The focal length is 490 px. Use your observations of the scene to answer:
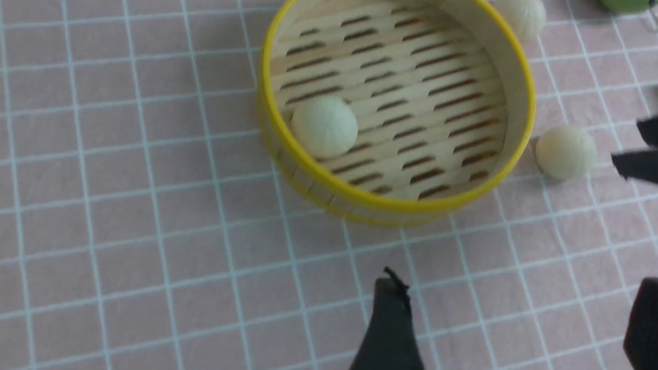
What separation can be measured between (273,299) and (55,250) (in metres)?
0.17

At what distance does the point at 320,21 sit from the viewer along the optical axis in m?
0.43

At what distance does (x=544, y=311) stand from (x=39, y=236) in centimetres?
41.8

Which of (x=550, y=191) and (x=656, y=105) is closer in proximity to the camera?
(x=550, y=191)

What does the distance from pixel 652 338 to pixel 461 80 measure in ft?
1.17

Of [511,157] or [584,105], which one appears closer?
[511,157]

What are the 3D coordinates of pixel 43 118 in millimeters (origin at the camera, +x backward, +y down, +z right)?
(-392, -53, -226)

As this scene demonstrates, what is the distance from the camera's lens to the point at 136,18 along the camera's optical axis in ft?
1.40

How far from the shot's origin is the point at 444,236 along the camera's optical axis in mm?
433

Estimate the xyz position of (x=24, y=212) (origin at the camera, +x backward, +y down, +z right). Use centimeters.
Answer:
(-37.1, 2.0, -22.9)

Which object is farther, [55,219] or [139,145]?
[139,145]

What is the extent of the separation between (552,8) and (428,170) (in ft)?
0.85

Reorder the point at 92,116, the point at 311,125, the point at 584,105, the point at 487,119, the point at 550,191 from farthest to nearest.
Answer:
1. the point at 584,105
2. the point at 550,191
3. the point at 487,119
4. the point at 92,116
5. the point at 311,125

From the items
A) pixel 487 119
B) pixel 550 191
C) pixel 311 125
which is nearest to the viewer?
pixel 311 125

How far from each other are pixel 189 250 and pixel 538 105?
0.36 metres

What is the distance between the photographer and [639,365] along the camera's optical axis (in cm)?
11.4

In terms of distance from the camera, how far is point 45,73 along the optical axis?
1.315 ft

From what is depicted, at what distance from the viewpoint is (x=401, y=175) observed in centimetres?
39.9

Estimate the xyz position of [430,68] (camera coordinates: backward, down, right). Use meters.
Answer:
(-0.441, -0.105, 0.090)

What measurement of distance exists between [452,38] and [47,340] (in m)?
0.41

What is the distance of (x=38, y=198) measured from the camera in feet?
1.23

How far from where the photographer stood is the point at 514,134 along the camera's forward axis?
1.356ft

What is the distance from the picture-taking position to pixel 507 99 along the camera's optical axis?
17.05 inches
